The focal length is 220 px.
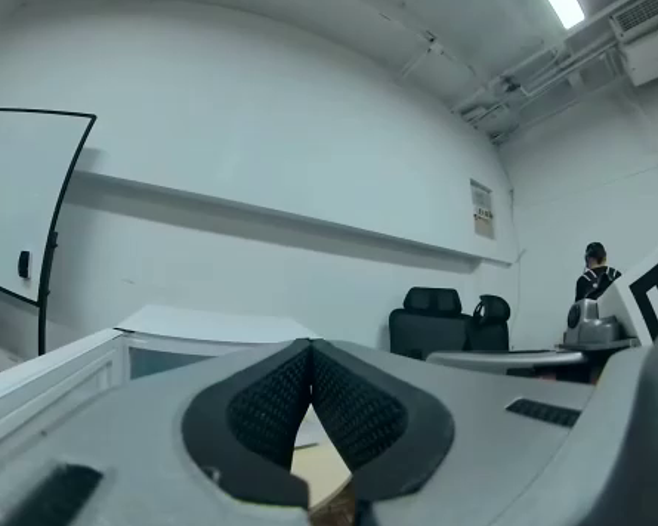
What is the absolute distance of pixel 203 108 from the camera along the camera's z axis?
0.916 metres

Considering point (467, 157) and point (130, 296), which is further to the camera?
point (467, 157)

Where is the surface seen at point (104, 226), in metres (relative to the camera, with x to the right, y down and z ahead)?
(-1.154, -0.148, 0.816)

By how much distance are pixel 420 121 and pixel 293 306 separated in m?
1.800

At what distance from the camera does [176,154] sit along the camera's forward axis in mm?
870

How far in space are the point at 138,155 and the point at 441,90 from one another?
2586 millimetres

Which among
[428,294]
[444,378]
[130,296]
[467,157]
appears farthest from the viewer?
[467,157]

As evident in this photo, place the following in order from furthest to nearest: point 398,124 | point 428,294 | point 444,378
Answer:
point 398,124, point 428,294, point 444,378

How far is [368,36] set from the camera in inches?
49.11

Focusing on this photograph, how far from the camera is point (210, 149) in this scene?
3.086ft

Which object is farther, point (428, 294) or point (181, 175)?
point (428, 294)

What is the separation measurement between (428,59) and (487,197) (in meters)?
1.444

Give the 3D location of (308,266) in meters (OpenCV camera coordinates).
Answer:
(-0.117, 0.022, 1.264)

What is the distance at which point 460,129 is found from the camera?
6.332 feet

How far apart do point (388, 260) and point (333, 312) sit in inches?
20.25

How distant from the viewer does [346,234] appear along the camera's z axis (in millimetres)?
1376

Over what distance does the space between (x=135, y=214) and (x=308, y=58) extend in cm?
156.0

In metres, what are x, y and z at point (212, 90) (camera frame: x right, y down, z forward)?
(-0.656, -0.970, 0.934)

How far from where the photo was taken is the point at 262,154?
1054 mm

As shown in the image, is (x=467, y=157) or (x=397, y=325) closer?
(x=397, y=325)

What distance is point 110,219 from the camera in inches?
32.69

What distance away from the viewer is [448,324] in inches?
45.87

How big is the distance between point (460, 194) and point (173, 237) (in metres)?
2.155
